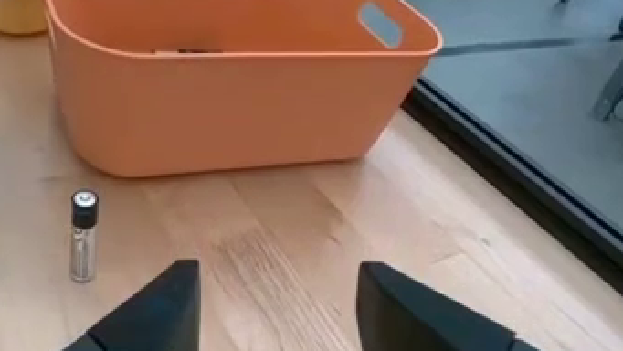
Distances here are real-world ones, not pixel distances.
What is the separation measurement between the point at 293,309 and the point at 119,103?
4.63 inches

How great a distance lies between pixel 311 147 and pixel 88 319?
0.151 metres

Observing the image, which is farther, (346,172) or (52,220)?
(346,172)

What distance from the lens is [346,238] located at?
1.004 feet

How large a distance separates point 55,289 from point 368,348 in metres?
0.172

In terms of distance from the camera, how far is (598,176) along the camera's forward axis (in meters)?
2.267

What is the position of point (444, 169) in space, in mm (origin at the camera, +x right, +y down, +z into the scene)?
(80, -4, 380)

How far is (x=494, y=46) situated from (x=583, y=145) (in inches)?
31.22

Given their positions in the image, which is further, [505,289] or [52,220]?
[505,289]

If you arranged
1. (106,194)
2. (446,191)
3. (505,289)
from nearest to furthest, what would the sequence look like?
(106,194), (505,289), (446,191)

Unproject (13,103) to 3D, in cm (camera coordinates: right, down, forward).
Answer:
(-16.8, -4.1, 31.5)

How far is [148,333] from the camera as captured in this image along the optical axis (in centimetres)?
7.3

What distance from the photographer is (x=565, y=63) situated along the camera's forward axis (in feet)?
10.088

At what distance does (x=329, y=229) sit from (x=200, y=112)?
90 millimetres

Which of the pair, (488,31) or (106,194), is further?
(488,31)

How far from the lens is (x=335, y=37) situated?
15.74 inches

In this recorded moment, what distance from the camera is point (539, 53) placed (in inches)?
121.33

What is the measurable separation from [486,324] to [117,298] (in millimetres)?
186

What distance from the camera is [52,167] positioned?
0.284 m

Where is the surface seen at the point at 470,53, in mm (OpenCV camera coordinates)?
(716, -559, 2865)

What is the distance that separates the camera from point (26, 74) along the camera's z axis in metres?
0.339

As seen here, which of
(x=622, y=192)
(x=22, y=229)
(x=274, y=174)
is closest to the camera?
(x=22, y=229)

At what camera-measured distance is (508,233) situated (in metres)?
0.347
